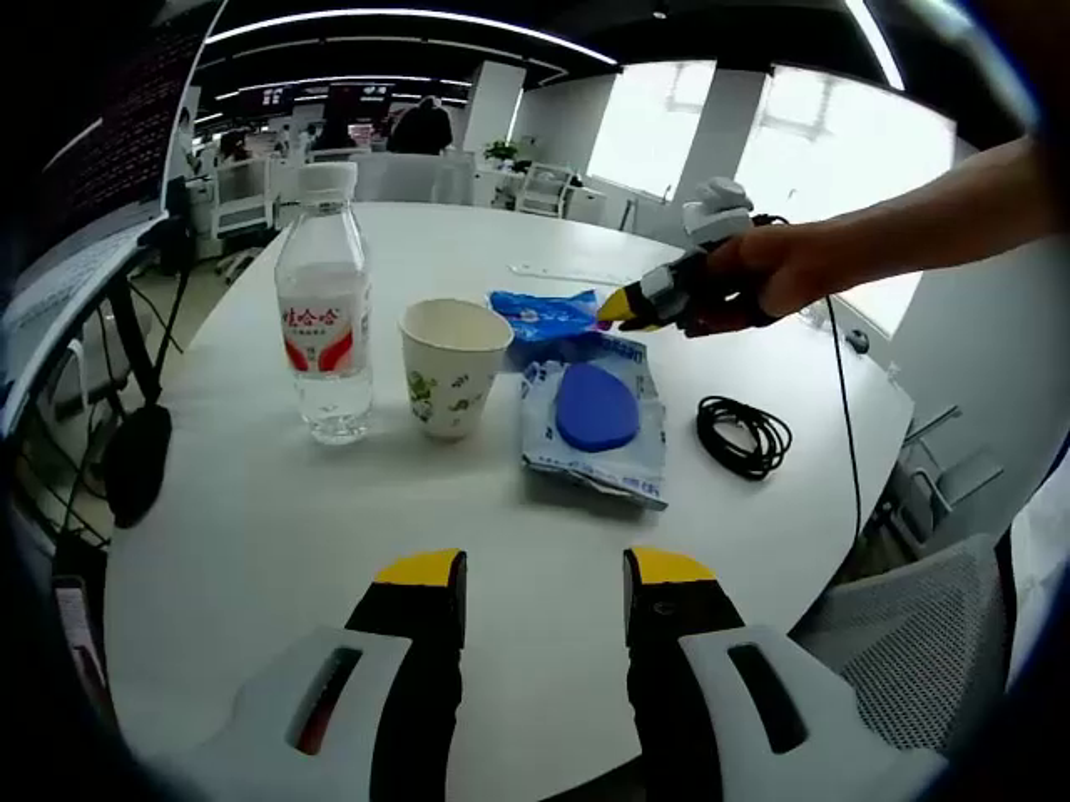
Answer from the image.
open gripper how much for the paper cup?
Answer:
2.3 in
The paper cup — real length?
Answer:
3.6 in
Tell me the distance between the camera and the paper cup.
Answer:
7.5 in
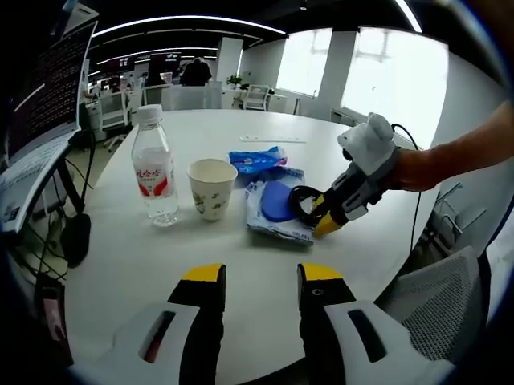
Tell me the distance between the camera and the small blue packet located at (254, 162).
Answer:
15.0 in
